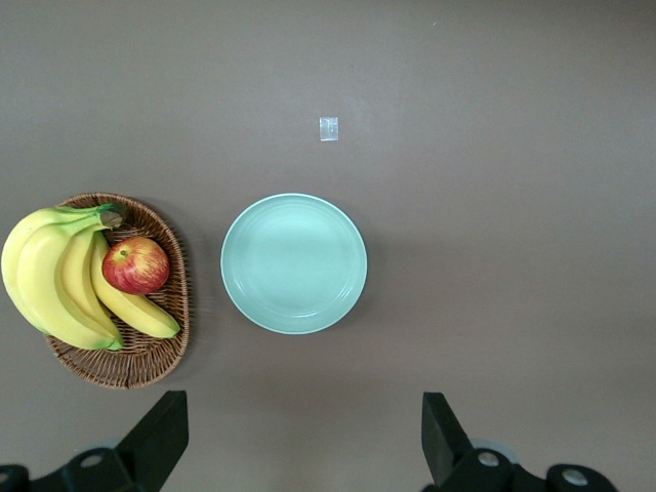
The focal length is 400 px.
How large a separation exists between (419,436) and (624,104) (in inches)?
21.72

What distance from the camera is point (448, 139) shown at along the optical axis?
1.728 feet

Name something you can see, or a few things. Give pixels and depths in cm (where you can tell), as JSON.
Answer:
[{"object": "brown wicker basket", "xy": [134, 369], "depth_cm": 57.6}, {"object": "small clear scrap", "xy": [328, 128]}]

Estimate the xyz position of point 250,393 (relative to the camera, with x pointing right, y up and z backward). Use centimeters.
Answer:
(-12.3, -21.9, -60.7)

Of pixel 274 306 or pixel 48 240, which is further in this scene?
pixel 274 306

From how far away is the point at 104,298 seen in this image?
0.520 m

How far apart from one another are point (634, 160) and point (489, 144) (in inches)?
7.86

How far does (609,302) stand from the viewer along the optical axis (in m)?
0.574

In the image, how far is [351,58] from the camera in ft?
1.662

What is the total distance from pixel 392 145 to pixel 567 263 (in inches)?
11.93

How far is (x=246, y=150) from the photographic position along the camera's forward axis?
532 millimetres

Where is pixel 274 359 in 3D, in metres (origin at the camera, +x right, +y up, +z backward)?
(-0.085, -0.163, -0.595)

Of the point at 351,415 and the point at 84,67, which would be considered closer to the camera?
the point at 84,67

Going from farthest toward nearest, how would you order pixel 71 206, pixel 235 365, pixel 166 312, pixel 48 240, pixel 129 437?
1. pixel 235 365
2. pixel 166 312
3. pixel 71 206
4. pixel 48 240
5. pixel 129 437

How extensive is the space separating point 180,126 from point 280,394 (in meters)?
0.412

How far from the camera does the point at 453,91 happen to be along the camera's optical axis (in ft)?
1.687

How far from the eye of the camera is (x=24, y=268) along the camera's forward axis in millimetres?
444

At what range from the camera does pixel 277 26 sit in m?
0.499
